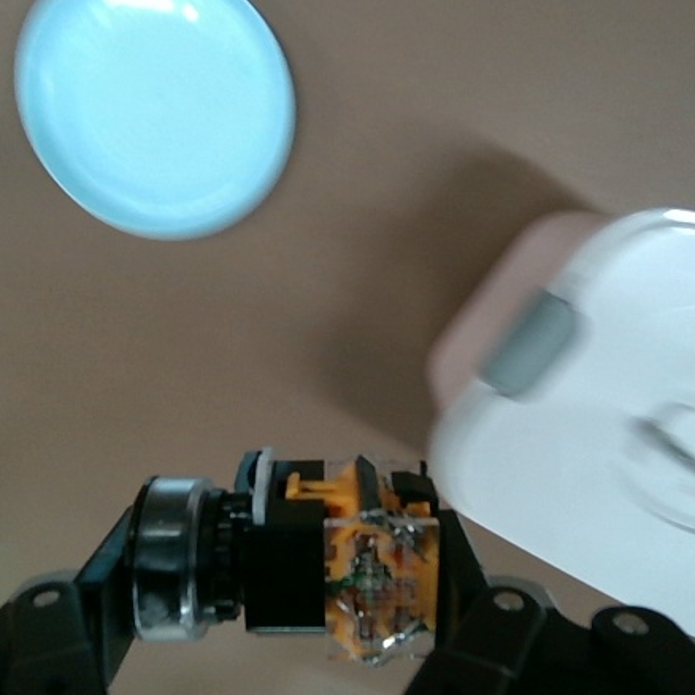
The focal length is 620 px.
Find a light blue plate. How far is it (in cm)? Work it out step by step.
Pixel: (154, 88)
Edges: (61, 187), (247, 2)
Size in pixels = √((247 - 61)² + (187 - 2)²) = 262 px
Actual size ≈ 18.5 cm
Distance from the camera = focal length · actual size / size in pixels = 620 · 18.5 / 262 = 43.8 cm
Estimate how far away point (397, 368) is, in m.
0.53
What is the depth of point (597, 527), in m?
0.41
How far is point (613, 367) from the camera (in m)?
0.37
